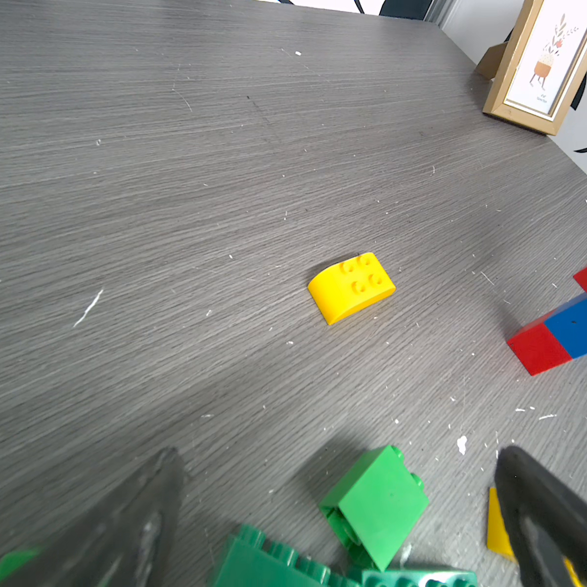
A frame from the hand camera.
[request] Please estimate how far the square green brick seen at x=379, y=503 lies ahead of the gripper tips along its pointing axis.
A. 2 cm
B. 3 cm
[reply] B
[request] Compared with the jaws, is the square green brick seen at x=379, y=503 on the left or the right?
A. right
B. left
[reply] A
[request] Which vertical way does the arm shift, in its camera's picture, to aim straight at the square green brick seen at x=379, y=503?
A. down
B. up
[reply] A
